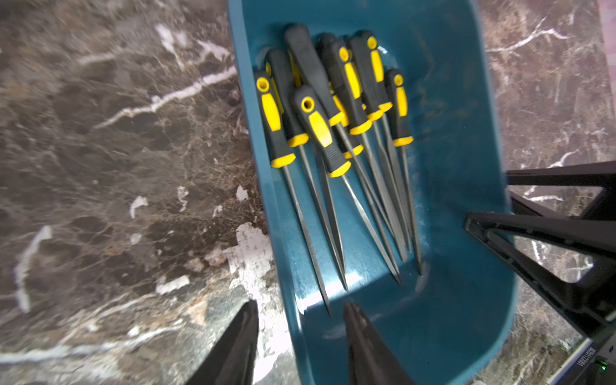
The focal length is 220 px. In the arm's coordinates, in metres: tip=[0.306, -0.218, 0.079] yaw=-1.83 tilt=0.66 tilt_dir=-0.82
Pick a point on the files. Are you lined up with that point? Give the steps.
Files: pixel (320, 130)
Spot straight below the gripper: (300, 312)
Error right in the image ~ 0.027 m
Error up in the image ~ 0.092 m
Image right, in the arm's axes = (cos(yaw), sin(yaw)) = (cos(-1.83), sin(-1.83)) = (-0.256, -0.967)
Image up, in the arm's axes = (-sin(yaw), cos(yaw)) = (0.967, -0.256)
Move = error right * image right + error up * image up = 0.027 * (-0.256, -0.967) + 0.092 * (0.967, -0.256) = (0.082, -0.050) m
New position = tip + move = (0.306, -0.218) + (0.082, -0.050) = (0.388, -0.268) m
Length of the move = sqrt(0.082**2 + (-0.050)**2) = 0.096 m
Lined up (within 0.02 m)? 0.096 >= 0.02, so no
